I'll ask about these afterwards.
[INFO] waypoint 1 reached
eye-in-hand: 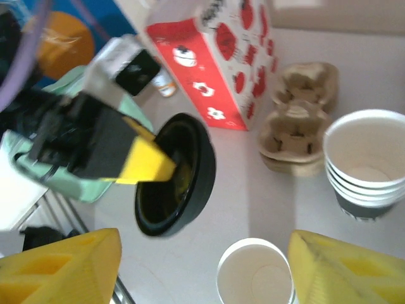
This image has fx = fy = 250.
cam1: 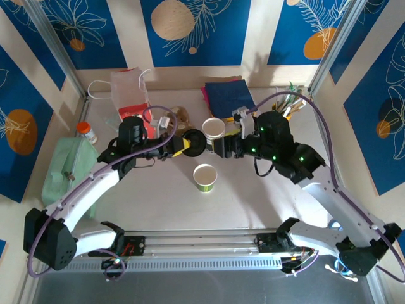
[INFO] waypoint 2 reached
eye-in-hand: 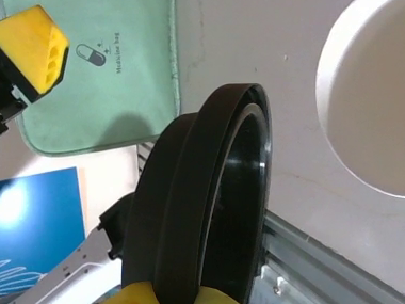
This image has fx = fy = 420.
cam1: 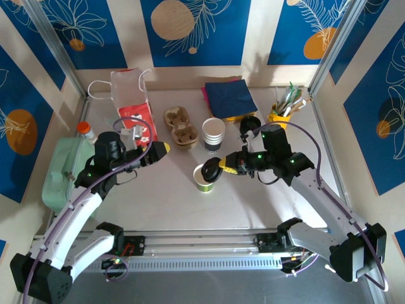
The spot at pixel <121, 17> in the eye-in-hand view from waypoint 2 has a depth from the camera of 53 centimeters.
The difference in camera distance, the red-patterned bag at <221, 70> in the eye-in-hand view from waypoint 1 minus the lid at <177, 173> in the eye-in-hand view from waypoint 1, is 21 centimeters.
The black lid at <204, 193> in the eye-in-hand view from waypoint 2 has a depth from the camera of 9 centimeters.
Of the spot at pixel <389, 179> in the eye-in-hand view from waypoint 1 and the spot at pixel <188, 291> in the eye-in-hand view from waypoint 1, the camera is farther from the spot at pixel <188, 291> in the eye-in-hand view from waypoint 1.
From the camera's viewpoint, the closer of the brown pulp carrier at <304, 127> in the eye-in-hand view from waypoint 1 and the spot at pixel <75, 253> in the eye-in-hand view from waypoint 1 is the spot at pixel <75, 253> in the eye-in-hand view from waypoint 1.
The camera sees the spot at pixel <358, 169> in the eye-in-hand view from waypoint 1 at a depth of 34 centimeters.
